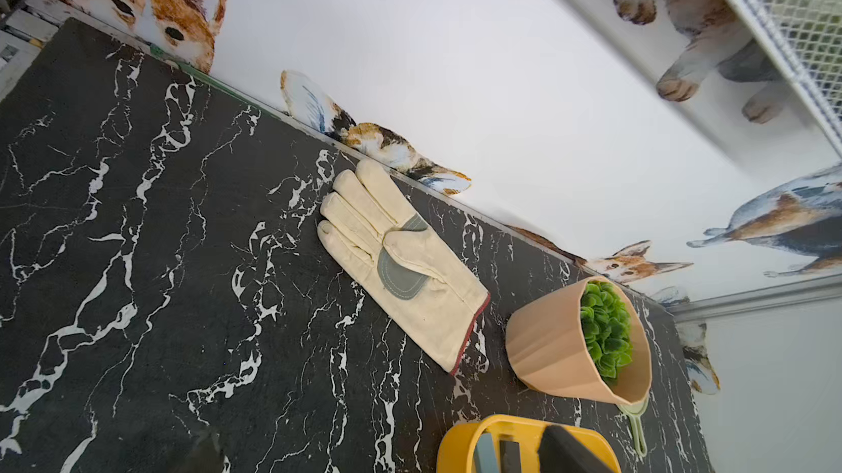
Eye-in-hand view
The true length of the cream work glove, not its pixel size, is 24.3 centimetres.
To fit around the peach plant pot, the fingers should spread 16.6 centimetres.
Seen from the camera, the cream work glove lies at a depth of 40.7 centimetres.
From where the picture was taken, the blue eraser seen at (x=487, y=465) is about 38.1 centimetres away.
